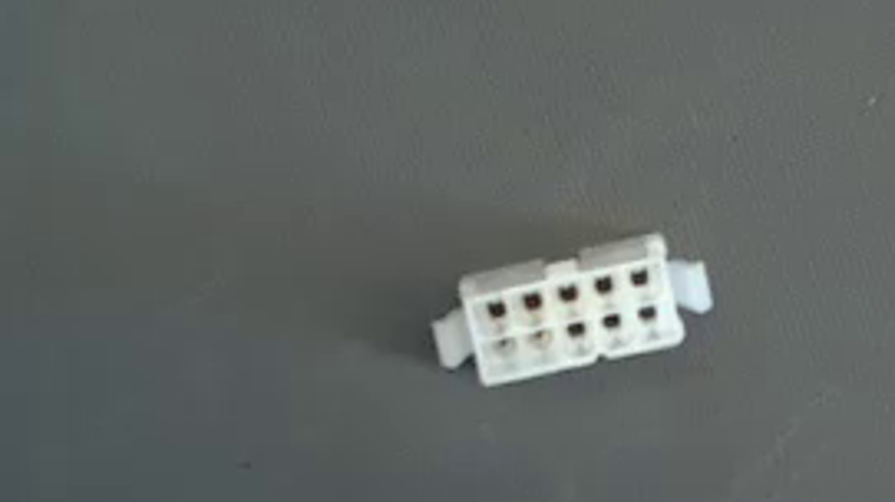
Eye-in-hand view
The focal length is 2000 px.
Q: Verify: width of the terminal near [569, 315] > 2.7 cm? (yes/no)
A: no
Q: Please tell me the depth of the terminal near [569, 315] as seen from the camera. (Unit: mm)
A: Its depth is about 225 mm.
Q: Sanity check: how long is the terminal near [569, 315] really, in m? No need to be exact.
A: Around 0.03 m, longest side.
